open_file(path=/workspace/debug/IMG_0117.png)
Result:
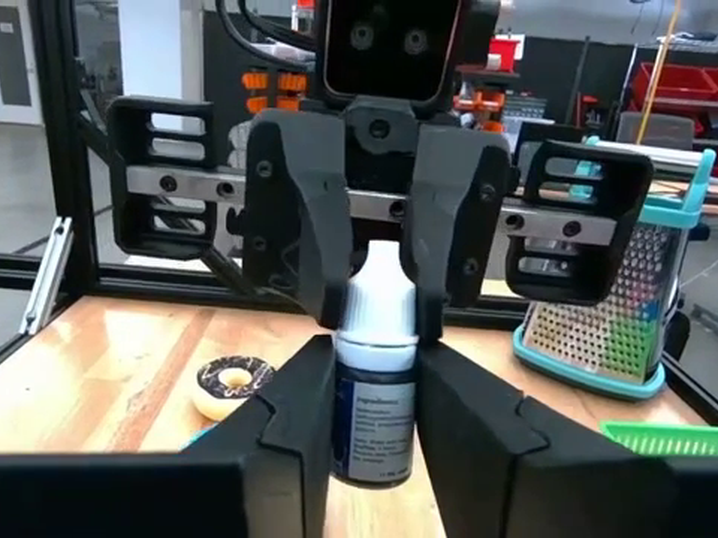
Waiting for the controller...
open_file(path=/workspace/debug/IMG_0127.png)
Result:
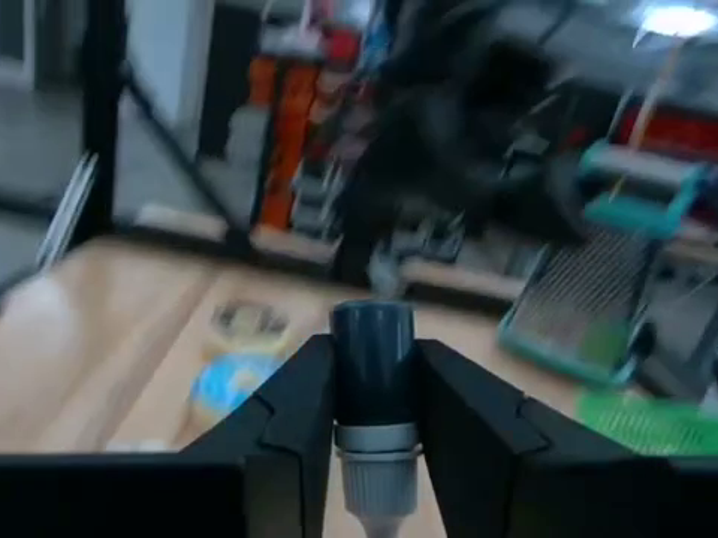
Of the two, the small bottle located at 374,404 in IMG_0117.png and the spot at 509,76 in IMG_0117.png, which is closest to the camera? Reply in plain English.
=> Pretty sure it's the small bottle located at 374,404 in IMG_0117.png.
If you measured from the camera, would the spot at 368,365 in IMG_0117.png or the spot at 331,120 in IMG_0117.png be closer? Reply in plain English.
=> The spot at 368,365 in IMG_0117.png, I think.
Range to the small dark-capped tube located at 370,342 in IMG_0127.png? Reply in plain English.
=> Around 98 mm.
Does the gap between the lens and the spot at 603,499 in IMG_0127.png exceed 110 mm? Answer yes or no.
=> No.
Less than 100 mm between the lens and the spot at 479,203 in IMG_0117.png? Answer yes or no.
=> No.
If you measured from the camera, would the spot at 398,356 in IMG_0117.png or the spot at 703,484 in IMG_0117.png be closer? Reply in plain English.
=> The spot at 703,484 in IMG_0117.png, by the look of it.
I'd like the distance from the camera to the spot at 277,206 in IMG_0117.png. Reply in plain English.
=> 159 mm, roughly.
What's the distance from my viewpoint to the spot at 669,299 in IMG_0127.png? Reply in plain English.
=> It's about 3330 mm away.
